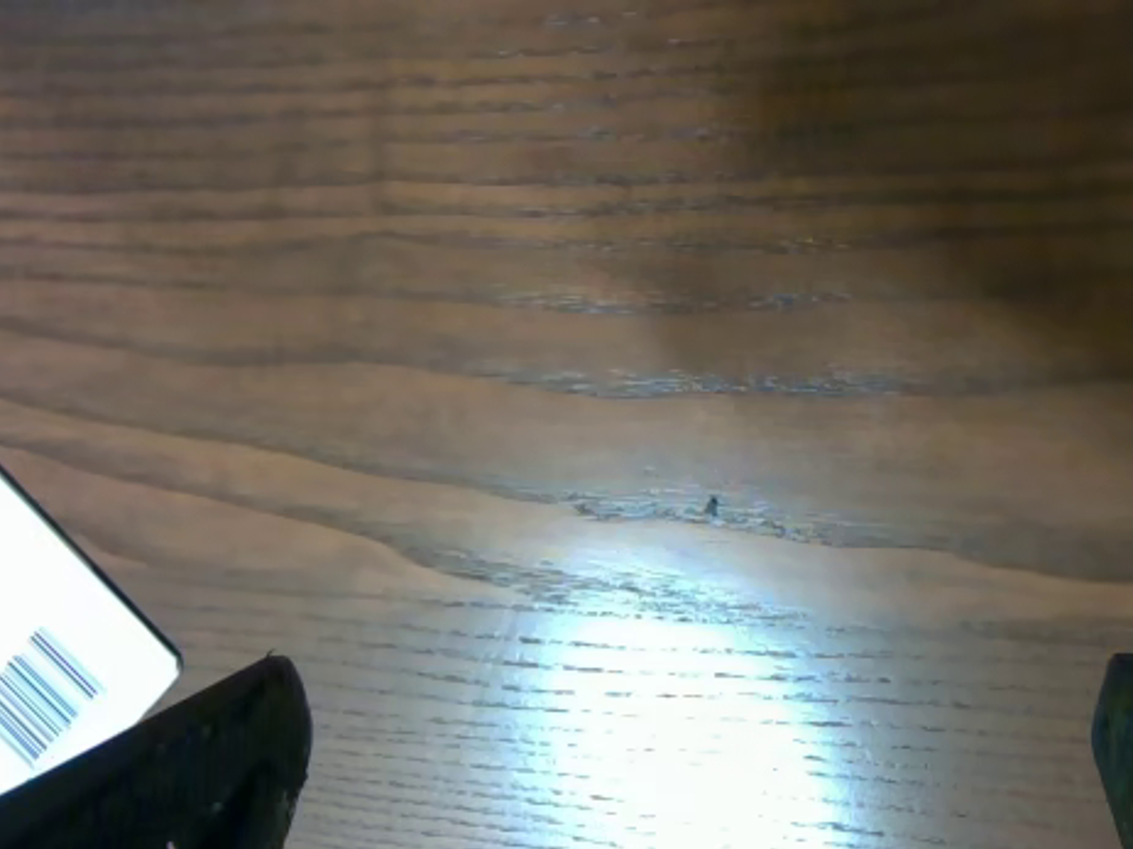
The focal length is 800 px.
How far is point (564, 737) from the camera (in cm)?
17.8
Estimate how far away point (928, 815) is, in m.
0.163
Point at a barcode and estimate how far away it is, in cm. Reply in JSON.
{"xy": [40, 693], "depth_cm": 20.0}
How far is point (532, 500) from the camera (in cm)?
17.0
